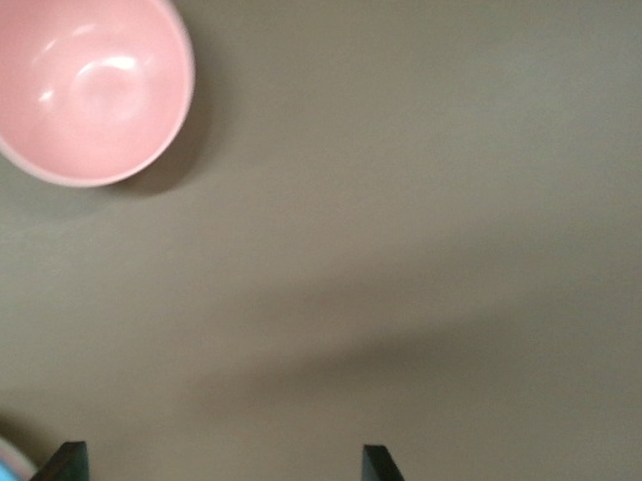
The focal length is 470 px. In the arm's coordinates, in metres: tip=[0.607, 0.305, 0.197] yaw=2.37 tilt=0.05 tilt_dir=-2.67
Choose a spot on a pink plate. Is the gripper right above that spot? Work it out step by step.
Pink plate: pixel (82, 81)
Going straight down, the gripper lands at: (239, 348)
Gap right in the picture ≈ -0.108 m
Gap up in the picture ≈ 0.196 m
Picture right, in the arm's axes = (cos(yaw), sin(yaw)) = (cos(2.37), sin(2.37)) = (-0.717, 0.697)
Picture up, in the arm's axes = (-sin(yaw), cos(yaw)) = (-0.697, -0.717)
Move = gap right × picture right + gap up × picture up = -0.108 × (-0.717, 0.697) + 0.196 × (-0.697, -0.717) = (-0.059, -0.216) m
Target = tip + move = (0.607, 0.305) + (-0.059, -0.216) = (0.548, 0.089) m
Length of the move = √((-0.059)² + (-0.216)²) = 0.224 m
Lined up (within 0.02 m)? 0.224 ≥ 0.02, so no
